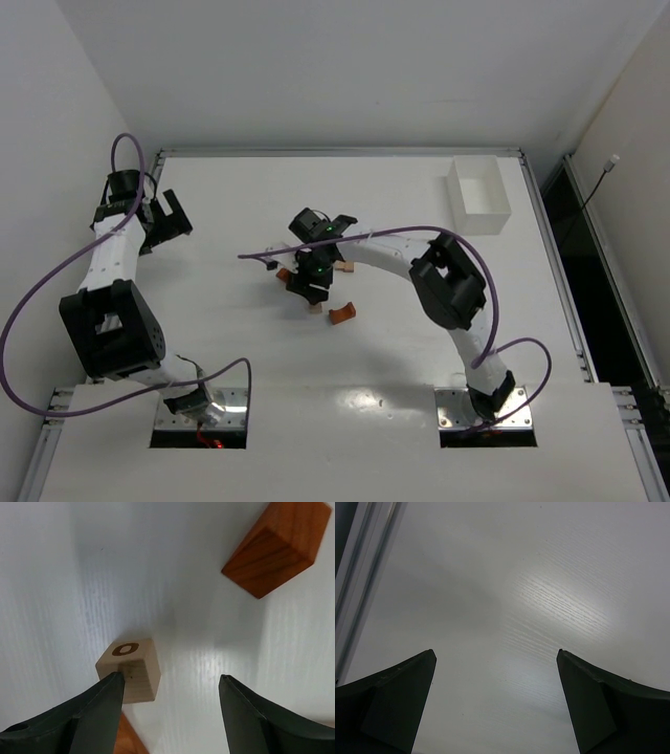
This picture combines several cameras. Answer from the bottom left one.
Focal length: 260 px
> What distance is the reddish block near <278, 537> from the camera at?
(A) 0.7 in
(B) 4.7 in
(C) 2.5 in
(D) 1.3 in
B
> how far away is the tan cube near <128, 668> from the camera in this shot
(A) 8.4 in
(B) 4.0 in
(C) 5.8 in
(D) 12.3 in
C
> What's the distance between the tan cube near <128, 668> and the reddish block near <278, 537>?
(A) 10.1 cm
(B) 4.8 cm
A
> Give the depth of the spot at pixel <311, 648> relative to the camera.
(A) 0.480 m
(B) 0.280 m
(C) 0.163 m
C
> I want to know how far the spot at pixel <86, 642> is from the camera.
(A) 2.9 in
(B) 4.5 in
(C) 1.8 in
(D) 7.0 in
D
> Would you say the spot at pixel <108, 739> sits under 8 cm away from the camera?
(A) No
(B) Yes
A
